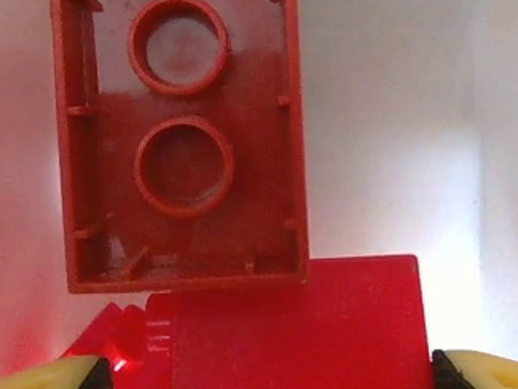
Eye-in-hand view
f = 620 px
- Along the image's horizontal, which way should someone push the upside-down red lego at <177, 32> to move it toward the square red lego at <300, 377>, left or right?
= right
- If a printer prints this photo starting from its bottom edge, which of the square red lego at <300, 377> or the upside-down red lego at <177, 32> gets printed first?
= the square red lego
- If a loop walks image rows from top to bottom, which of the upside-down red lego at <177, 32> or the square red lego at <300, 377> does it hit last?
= the square red lego
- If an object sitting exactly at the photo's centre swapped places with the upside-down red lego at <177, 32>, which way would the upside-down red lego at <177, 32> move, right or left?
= right
